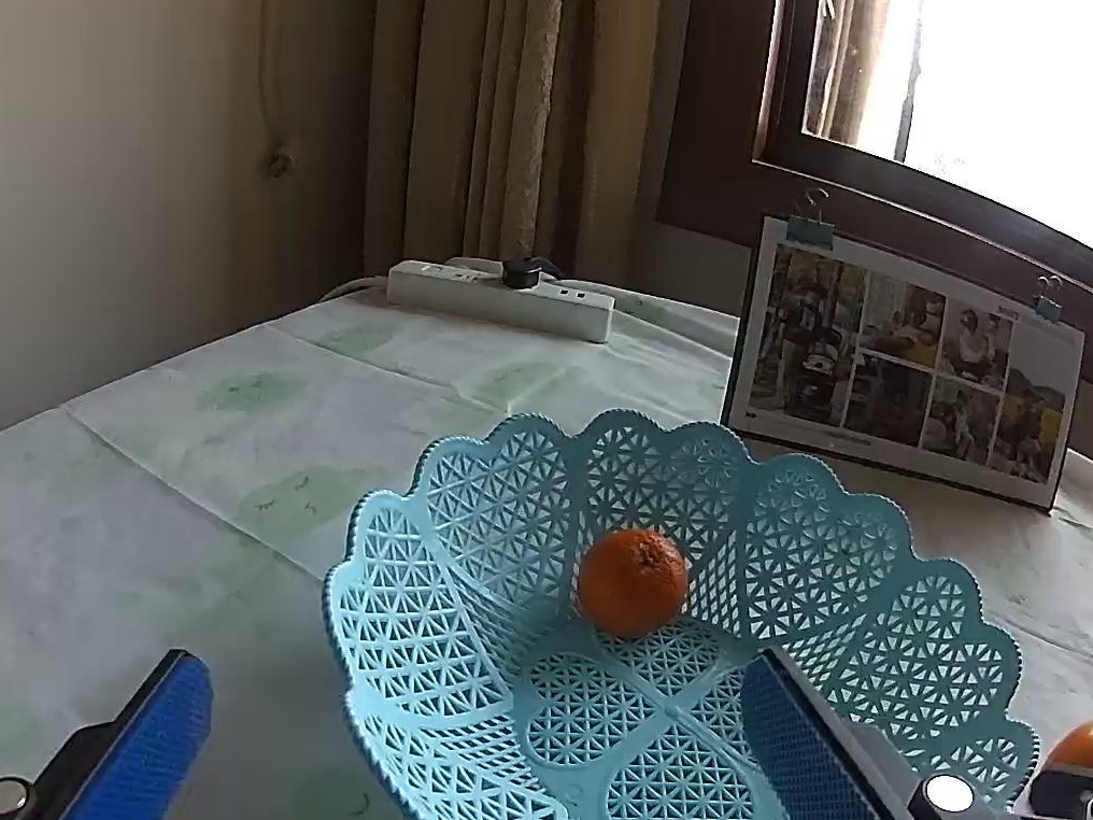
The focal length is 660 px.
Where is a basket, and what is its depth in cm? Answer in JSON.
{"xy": [456, 630], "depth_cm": 21.0}
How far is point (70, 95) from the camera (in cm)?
48.5
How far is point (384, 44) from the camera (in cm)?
72.3
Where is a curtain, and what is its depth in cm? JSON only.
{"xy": [509, 12], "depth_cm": 65.1}
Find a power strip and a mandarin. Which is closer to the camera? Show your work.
Power strip: at (498, 295), depth: about 51.8 cm
Mandarin: at (634, 582), depth: about 21.7 cm
Depths: 21.7 < 51.8
Closer: mandarin
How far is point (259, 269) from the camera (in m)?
0.80
